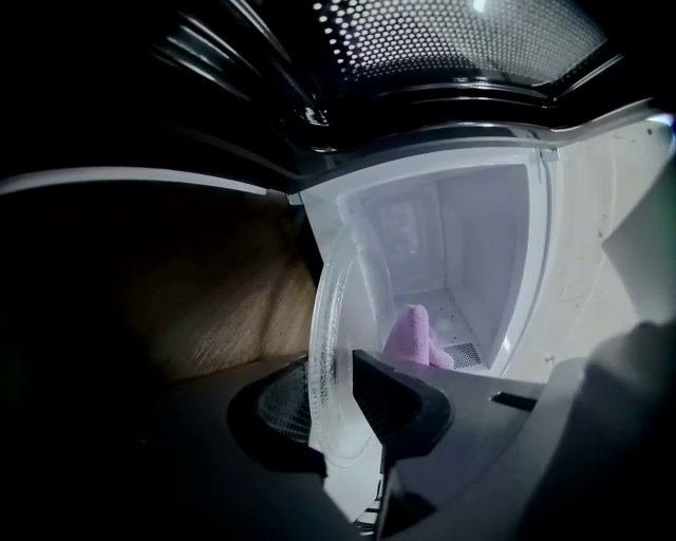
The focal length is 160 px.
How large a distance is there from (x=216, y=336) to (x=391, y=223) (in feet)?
1.290

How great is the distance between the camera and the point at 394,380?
0.206 feet

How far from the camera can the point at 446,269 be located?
0.362m

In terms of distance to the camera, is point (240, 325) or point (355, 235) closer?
point (240, 325)

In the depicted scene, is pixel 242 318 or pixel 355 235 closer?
pixel 242 318

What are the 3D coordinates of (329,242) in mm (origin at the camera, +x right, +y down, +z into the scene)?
(-8, -28, 147)

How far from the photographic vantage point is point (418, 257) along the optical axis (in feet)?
1.265

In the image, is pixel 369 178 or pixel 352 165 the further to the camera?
pixel 369 178

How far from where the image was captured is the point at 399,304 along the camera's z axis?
39.9 cm

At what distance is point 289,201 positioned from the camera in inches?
4.65

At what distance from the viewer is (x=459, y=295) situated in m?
0.316

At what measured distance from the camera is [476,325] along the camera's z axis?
0.788 ft

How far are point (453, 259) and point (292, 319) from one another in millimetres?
375

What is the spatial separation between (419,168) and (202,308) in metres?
0.163

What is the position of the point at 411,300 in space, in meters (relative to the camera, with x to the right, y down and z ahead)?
(0.193, 0.074, 0.395)

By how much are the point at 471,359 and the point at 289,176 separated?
1.147ft

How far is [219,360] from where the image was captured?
0.062m
